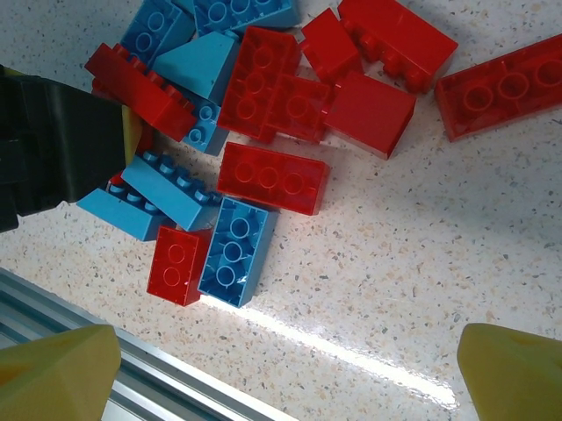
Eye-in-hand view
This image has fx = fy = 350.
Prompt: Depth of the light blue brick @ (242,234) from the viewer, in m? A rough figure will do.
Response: 0.22 metres.

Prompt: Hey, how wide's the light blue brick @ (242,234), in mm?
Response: 36 millimetres.

